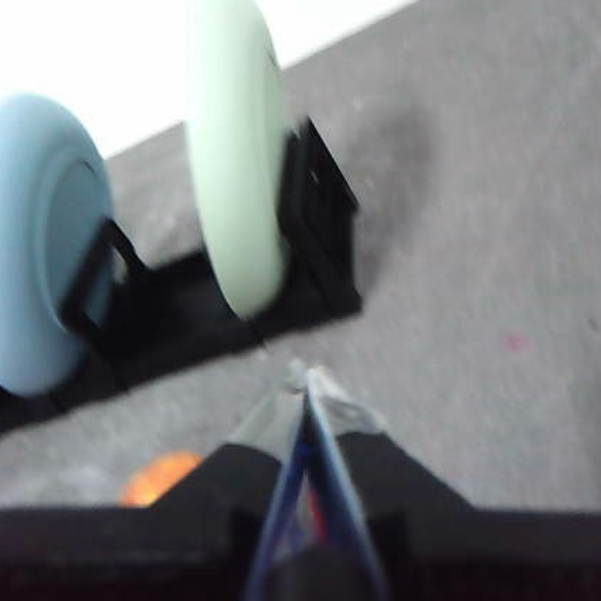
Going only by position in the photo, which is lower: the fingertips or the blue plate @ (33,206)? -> The fingertips.
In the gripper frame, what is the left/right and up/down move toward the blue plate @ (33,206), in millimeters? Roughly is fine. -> Left: 158 mm, down: 33 mm.
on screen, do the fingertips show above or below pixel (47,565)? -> Above.
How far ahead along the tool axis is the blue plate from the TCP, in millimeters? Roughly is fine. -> 243 mm.
